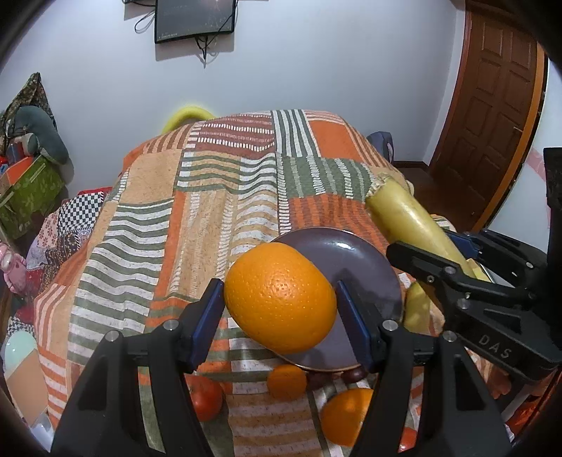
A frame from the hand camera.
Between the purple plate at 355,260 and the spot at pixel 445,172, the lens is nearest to the purple plate at 355,260.
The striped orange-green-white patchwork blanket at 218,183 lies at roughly thirty-five centimetres from the camera.
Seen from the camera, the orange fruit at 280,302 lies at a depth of nine centimetres.
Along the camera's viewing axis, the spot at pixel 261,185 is thirty-six centimetres out.
